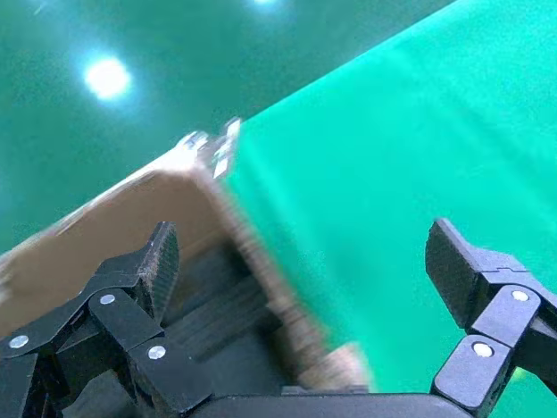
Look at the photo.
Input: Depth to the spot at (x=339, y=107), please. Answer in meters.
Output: 0.466 m
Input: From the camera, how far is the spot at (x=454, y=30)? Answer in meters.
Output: 0.490 m
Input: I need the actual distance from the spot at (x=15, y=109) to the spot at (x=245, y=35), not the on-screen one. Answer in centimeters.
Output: 30.1 cm
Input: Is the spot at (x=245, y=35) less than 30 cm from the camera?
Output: no
